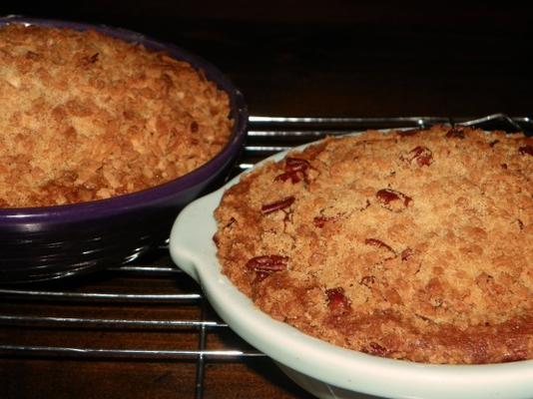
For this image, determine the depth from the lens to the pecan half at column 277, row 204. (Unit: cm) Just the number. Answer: 65.8
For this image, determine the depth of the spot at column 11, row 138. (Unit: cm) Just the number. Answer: 69.6
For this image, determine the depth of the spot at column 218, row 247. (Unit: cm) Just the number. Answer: 65.1
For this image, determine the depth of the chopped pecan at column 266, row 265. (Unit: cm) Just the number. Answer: 62.2
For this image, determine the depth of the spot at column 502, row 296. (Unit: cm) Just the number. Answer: 60.0
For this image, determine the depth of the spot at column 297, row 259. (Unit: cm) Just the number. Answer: 62.6
